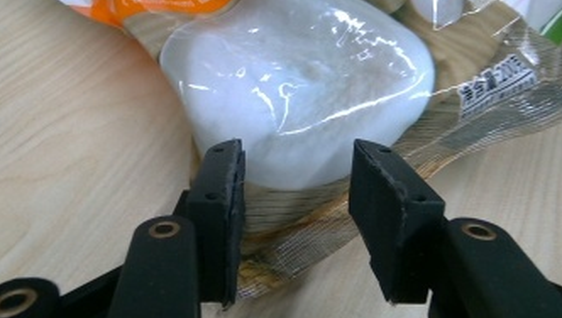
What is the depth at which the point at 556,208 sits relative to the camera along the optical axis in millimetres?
147

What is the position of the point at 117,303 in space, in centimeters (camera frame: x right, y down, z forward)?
(-2.3, 2.0, 5.1)

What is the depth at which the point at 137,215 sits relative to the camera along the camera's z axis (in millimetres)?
129

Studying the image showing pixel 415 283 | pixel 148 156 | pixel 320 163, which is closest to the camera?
pixel 415 283

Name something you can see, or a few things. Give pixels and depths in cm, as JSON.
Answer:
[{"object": "baking soda bag", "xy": [305, 71], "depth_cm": 12.2}]

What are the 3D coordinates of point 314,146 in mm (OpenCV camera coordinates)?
(10, -4, 114)

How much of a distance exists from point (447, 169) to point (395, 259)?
0.090m

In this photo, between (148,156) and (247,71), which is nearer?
(247,71)

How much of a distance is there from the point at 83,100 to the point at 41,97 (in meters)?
0.018

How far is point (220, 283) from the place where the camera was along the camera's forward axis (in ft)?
0.245

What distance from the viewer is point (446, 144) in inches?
4.89

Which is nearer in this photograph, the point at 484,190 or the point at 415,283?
the point at 415,283

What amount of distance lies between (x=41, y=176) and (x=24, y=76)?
5.3cm

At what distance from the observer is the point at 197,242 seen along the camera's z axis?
7.2 centimetres

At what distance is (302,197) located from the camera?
4.59 inches

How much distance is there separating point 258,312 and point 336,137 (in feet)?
0.198

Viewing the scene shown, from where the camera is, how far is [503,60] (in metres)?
0.129

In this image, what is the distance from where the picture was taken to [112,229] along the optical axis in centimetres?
12.6
